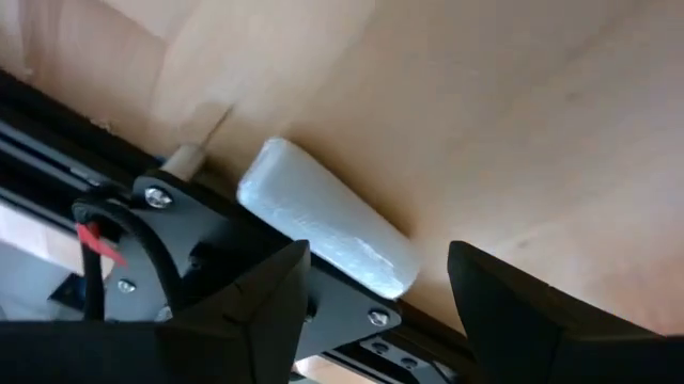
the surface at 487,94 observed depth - 0.105 metres
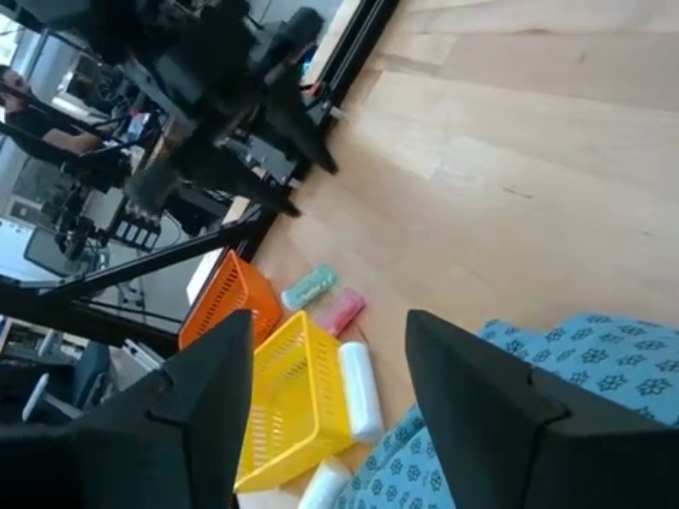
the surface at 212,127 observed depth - 0.300 metres
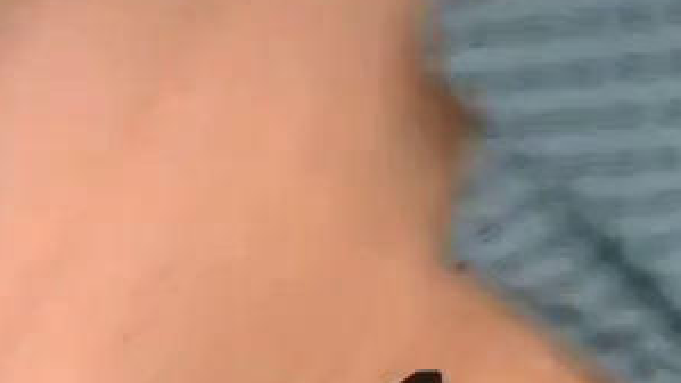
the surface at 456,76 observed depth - 0.270 metres
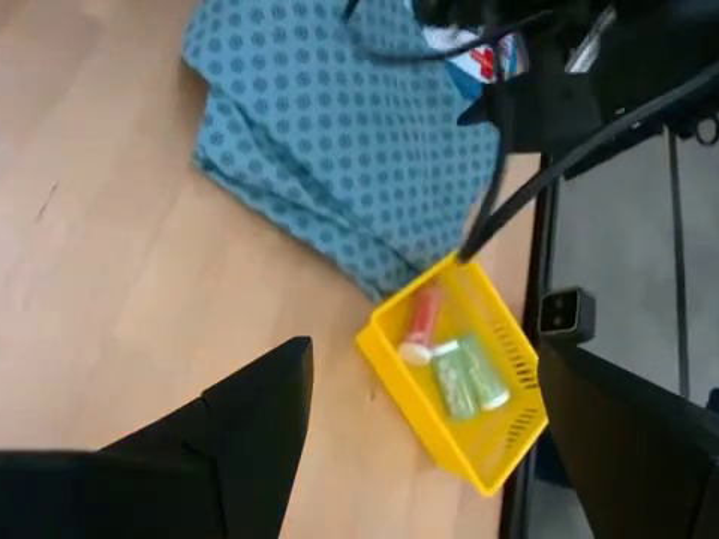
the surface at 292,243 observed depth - 0.399 metres
